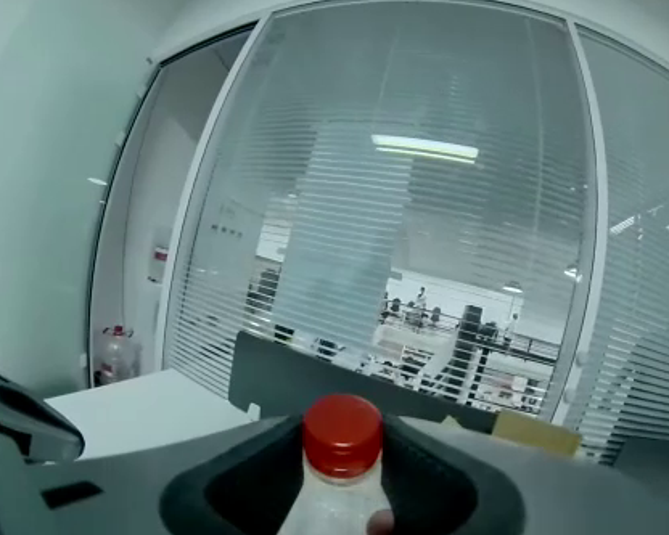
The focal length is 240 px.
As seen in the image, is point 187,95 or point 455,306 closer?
point 455,306

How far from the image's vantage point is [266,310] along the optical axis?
2.349 feet

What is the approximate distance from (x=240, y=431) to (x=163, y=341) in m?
0.97

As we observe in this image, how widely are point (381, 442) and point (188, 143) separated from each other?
2.55 metres

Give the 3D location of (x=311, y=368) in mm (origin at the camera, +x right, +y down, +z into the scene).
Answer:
(-60, 254, 572)

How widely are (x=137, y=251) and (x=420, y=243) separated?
204.5 centimetres

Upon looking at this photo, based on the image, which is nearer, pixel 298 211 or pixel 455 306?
pixel 455 306

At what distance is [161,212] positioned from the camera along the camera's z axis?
178.3 cm

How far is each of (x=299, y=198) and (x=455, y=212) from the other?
1.427ft

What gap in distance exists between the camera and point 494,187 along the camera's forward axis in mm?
538

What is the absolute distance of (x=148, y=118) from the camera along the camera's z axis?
1491mm

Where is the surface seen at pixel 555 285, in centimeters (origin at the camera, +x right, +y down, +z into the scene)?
(53.2, 2.8, 45.9)

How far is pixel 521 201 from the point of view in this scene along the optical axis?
1.672ft

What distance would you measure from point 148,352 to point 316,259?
1792mm

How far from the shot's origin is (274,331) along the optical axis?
2.298 ft

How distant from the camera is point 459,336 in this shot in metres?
0.53

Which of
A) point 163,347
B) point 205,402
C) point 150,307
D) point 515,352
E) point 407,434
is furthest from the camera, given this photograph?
point 150,307

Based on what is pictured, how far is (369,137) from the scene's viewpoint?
0.66 metres

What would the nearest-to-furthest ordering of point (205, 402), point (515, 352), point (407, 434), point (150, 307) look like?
point (407, 434) < point (515, 352) < point (205, 402) < point (150, 307)

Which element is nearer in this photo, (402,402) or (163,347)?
(402,402)

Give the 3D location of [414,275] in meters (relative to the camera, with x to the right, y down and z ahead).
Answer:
(0.200, 0.018, 0.592)

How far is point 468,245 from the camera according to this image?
54.9cm

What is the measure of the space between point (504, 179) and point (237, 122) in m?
0.91
